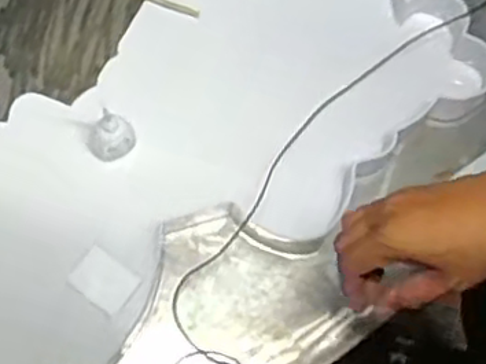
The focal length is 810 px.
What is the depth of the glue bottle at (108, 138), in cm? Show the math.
Endpoints: (125, 119), (95, 157)
True span ≈ 5.0 cm
Apparent span = √((125 − 95)² + (157 − 119)²) = 48 px
Depth = focal length × true span / apparent span = 810 × 5.0 / 48 = 84.4 cm
